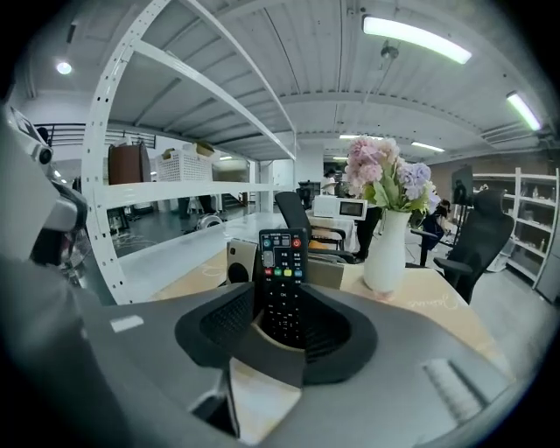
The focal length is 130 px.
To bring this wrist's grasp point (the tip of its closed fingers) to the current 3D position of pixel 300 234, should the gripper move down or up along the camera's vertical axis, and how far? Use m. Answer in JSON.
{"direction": "up", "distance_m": 0.040}

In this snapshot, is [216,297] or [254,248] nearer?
[216,297]

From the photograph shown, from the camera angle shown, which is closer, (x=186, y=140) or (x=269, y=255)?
(x=269, y=255)

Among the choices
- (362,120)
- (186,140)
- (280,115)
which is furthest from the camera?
(362,120)

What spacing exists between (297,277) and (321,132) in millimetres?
4844

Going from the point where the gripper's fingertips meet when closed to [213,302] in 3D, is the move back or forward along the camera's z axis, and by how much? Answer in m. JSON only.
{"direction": "back", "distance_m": 0.045}

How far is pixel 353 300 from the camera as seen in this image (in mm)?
65

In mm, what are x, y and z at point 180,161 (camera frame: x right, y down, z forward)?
(-559, -339, 629)

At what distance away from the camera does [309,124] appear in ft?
10.86

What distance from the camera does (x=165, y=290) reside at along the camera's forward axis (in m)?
0.26

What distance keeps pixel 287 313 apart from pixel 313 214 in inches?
63.71

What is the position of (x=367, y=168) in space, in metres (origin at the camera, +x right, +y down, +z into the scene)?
(0.166, -0.096, 0.210)

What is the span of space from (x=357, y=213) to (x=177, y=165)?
1.73m

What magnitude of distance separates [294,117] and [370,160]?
377.3 cm

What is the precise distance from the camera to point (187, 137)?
83.8 cm

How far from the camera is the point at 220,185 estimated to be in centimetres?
51.1

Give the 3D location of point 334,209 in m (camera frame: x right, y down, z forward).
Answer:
(0.686, -0.128, 1.526)

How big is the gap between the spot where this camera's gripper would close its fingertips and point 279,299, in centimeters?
4.0

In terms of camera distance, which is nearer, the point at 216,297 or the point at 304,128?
the point at 216,297

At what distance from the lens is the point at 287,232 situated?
129mm

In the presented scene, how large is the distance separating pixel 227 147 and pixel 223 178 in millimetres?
327

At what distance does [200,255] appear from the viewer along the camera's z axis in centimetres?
63.1

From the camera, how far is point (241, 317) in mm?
81

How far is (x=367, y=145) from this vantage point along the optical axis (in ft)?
0.66

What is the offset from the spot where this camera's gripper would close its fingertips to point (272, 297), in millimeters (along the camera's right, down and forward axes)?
(1, 30, 25)

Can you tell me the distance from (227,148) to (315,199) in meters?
1.15

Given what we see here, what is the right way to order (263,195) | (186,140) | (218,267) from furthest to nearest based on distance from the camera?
(263,195) → (186,140) → (218,267)
